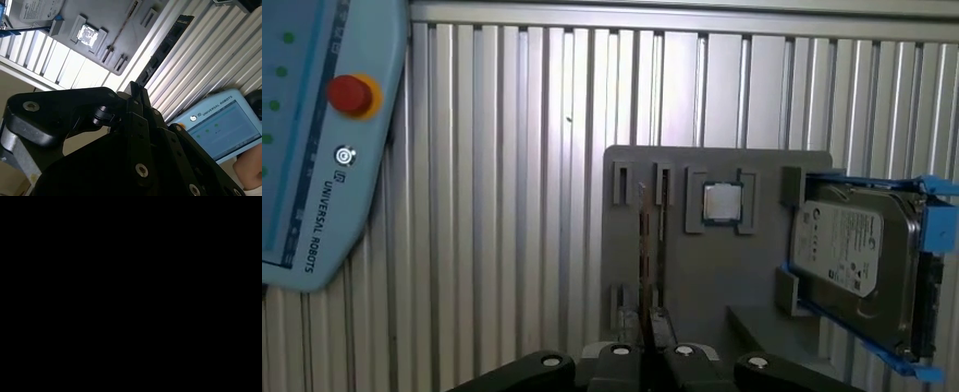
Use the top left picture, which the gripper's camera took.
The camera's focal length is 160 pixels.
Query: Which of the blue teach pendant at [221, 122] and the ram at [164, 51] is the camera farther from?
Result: blue teach pendant
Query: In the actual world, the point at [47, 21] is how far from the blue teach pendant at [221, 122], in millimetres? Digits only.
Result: 457
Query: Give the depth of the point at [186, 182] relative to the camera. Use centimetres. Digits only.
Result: 6.3
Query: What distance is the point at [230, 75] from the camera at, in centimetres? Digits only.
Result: 39.3
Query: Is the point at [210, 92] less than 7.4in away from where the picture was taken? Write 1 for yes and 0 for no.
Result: 0
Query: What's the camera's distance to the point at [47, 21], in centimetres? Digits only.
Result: 28.7
